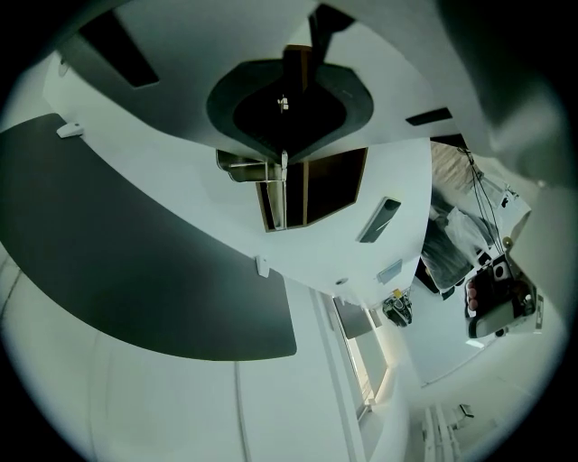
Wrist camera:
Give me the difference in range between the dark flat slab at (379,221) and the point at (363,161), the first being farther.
7.3 in.
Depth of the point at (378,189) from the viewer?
11.7 in.
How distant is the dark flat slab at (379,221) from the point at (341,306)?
22.6 in.
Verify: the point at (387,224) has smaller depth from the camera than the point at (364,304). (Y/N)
Y.
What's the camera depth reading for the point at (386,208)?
13.2 in.
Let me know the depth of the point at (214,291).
8.6 in.
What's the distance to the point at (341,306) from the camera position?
27.4 in.
